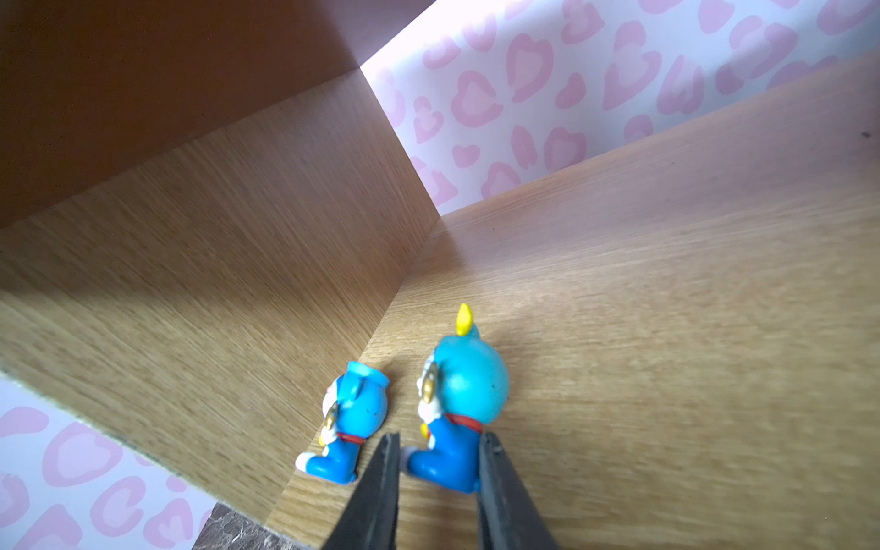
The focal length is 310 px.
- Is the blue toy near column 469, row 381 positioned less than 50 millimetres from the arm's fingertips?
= yes
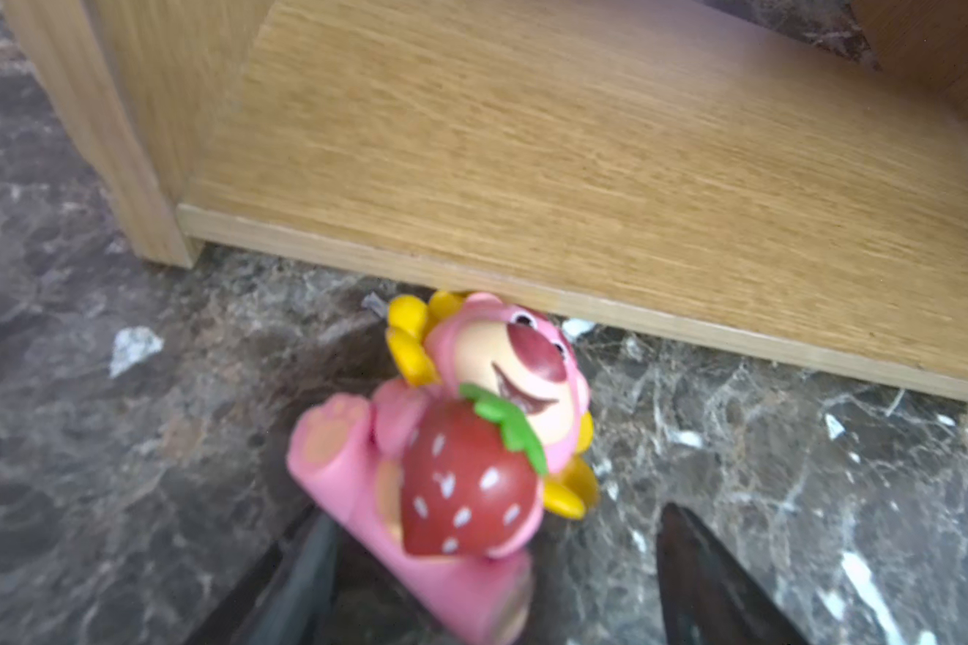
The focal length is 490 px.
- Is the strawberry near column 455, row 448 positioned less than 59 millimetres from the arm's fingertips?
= yes
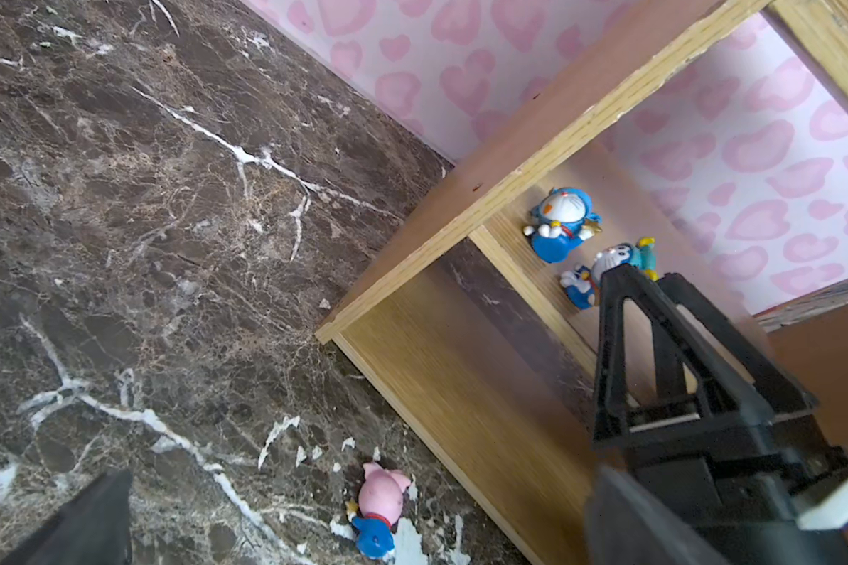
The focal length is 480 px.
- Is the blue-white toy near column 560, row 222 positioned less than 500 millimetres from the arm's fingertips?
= yes
